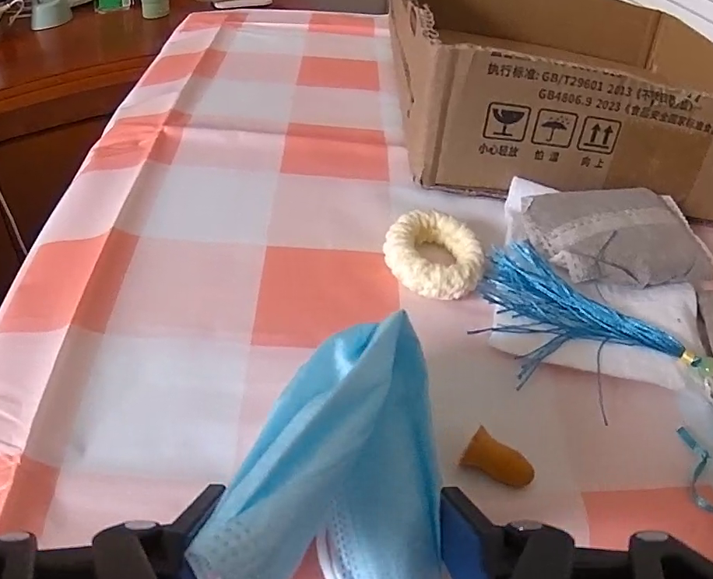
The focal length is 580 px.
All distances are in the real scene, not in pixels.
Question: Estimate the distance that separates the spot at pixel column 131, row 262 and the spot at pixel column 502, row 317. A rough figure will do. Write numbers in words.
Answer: fifteen centimetres

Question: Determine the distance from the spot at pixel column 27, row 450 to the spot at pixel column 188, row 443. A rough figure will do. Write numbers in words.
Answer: five centimetres

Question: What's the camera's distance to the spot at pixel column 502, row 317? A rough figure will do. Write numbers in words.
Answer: twenty-two centimetres

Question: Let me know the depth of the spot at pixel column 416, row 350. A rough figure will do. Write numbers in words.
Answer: fourteen centimetres

